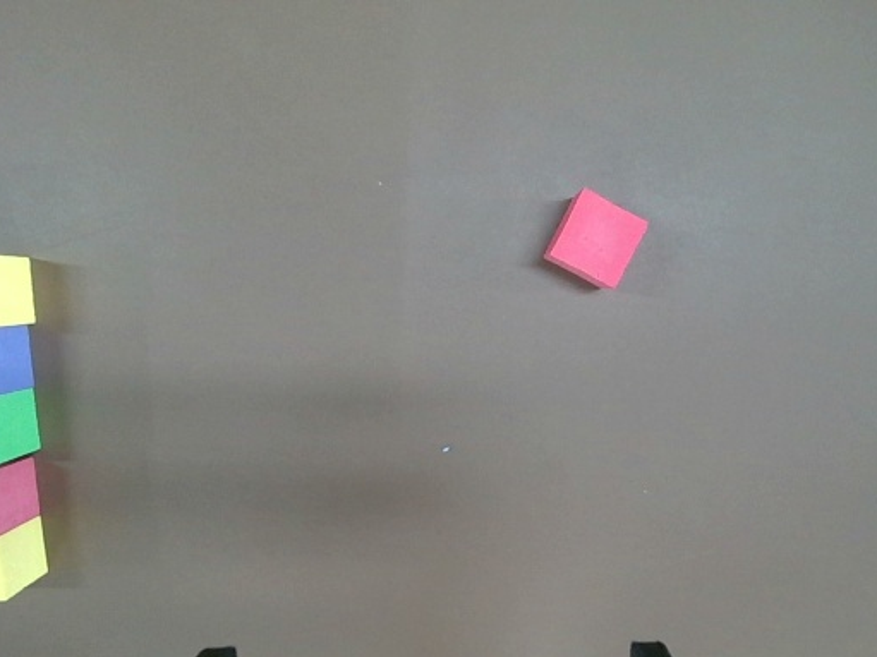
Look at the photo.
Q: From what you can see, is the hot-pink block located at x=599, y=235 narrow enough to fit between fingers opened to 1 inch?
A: Nope
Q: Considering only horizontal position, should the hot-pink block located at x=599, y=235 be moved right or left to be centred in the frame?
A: Left
